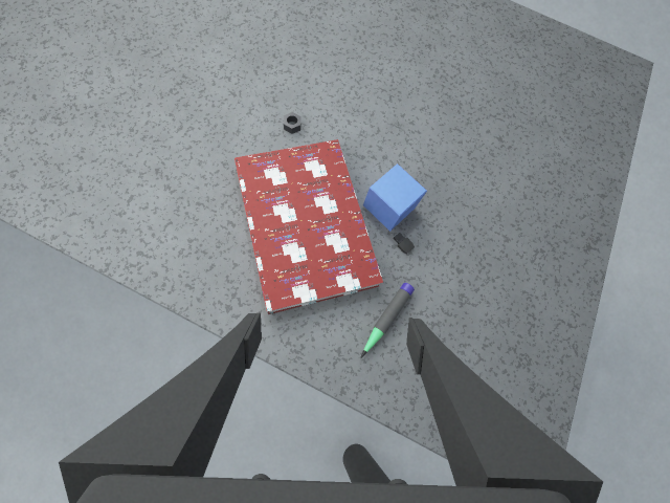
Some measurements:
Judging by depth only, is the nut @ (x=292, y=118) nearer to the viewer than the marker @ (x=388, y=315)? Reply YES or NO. NO
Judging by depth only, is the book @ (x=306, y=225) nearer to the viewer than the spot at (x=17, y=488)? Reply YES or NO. YES
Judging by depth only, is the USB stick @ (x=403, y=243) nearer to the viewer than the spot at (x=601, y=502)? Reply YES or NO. YES
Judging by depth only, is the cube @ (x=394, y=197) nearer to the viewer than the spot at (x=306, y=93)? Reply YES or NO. YES
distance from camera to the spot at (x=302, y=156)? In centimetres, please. Its depth is about 48.6 cm.
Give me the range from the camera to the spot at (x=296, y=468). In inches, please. Depth: 44.7 in.
